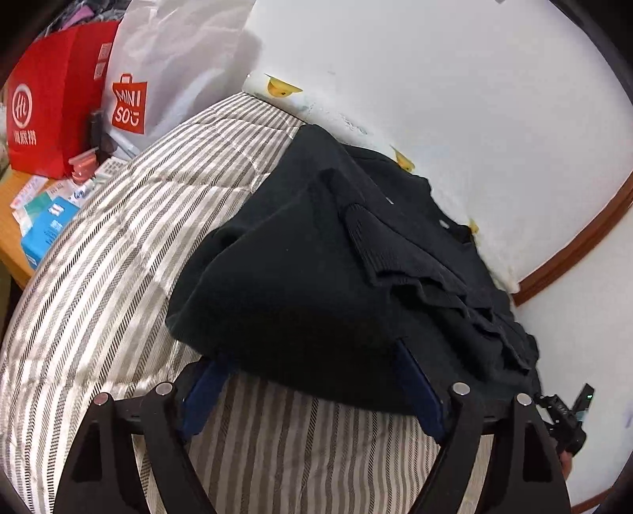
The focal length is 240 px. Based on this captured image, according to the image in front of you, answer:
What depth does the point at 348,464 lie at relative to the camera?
0.10 meters

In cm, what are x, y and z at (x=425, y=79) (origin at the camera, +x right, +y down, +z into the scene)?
(19.3, -33.3, 28.4)

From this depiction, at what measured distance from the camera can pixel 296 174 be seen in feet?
0.62

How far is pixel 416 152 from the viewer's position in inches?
15.40

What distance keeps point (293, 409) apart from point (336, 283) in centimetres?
6.9

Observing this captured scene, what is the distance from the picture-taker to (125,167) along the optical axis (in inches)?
4.98

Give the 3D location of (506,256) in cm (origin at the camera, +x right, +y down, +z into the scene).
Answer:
(57.9, -5.0, 55.8)

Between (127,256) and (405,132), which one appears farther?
(405,132)

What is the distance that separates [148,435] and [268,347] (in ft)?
0.21

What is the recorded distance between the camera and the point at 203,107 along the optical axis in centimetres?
28.1

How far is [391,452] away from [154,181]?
24.4cm

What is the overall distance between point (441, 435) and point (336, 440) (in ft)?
0.24

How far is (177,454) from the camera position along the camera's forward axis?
1.66 inches

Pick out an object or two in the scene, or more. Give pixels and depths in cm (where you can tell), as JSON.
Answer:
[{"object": "striped bedcover", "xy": [119, 277], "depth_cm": 9.6}, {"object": "white shopping bag", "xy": [158, 71]}, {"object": "white wall", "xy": [435, 99], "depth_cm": 30.8}, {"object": "black garment", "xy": [317, 277]}, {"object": "red paper bag", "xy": [52, 103]}]

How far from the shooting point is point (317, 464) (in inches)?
3.87

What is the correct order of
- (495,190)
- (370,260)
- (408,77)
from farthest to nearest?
1. (495,190)
2. (408,77)
3. (370,260)

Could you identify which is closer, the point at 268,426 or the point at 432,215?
the point at 268,426

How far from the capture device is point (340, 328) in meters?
0.11
